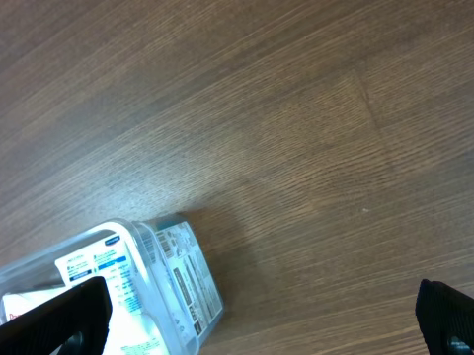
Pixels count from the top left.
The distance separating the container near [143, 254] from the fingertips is 6.8 inches.
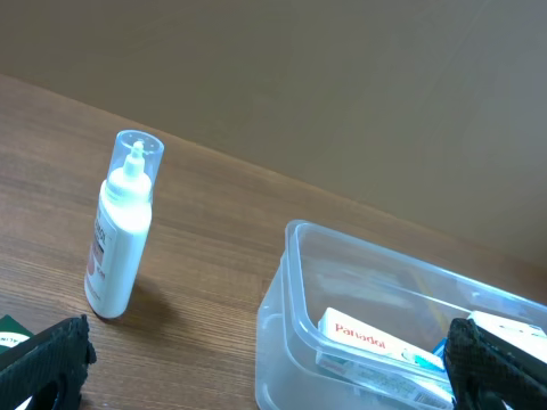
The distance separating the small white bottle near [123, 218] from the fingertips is 6.7 inches.
